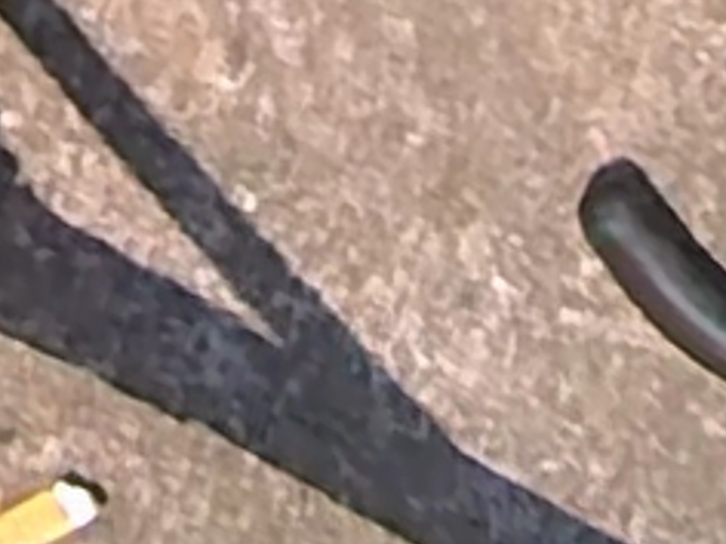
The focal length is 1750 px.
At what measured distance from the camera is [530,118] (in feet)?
1.276

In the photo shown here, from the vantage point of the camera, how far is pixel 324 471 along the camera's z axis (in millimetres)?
378

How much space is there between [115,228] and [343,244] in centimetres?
5.0

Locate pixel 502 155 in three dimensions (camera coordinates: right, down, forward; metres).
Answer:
(0.031, -0.026, 0.387)

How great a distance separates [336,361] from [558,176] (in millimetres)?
63

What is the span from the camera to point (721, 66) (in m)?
0.386

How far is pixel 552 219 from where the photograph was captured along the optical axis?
15.08 inches

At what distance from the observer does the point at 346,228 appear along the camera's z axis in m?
0.386

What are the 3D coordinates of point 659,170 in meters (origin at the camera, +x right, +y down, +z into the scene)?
(0.066, -0.022, 0.385)

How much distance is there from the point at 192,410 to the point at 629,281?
97 millimetres

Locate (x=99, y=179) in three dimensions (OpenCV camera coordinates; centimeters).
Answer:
(-5.8, -2.1, 39.2)

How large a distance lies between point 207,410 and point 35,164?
0.067 metres

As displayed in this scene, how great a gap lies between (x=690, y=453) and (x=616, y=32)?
9.6 centimetres

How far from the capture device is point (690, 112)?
1.269 feet

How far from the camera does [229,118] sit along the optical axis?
1.289ft

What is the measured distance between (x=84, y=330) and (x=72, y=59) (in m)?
0.061

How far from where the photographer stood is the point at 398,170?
38.9 centimetres

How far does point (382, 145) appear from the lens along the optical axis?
390 mm
